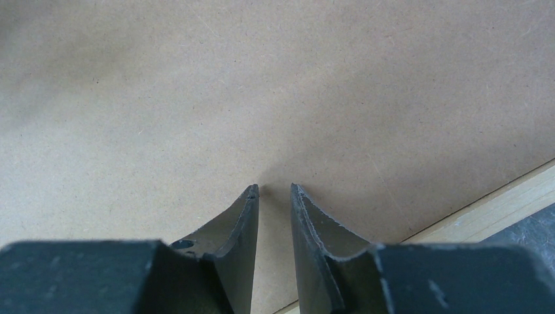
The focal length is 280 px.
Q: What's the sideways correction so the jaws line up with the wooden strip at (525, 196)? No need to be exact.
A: 12cm to the right.
